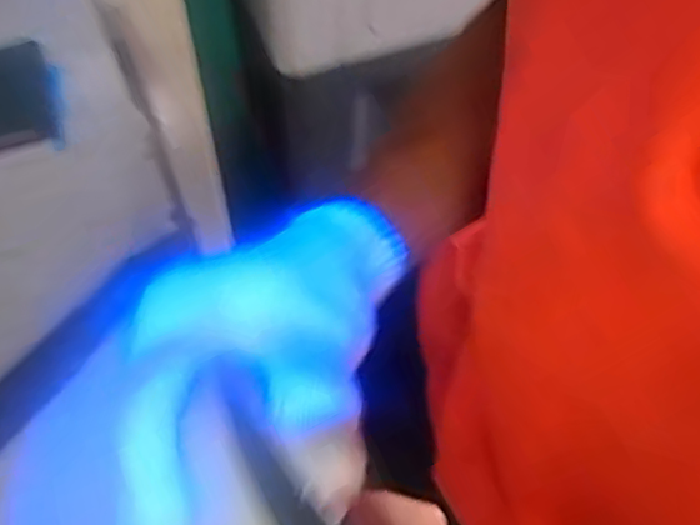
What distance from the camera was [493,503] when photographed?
45.2 cm

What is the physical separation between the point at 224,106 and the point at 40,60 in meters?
0.345

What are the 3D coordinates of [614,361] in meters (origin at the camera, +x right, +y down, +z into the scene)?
(0.103, 0.038, 0.309)

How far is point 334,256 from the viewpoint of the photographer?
12.97 inches

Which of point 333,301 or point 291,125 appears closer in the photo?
point 333,301

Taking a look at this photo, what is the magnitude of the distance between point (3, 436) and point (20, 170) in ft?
0.563

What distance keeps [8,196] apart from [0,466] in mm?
169

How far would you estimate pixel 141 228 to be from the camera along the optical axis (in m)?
0.467

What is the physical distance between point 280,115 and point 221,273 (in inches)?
24.72

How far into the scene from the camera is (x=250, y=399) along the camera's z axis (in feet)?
0.913

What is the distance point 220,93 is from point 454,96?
18.52 inches

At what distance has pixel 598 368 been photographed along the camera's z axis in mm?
319

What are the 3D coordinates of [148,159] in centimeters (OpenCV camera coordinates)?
(-13.2, -6.8, 49.7)

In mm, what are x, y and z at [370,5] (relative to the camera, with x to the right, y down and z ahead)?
(22, -283, 822)

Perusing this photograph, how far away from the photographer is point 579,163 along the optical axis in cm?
26.1

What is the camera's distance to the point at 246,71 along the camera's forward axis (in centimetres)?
84.1

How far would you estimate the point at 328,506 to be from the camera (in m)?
0.253

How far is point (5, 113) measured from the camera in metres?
0.499

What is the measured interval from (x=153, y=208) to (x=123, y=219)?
0.019m
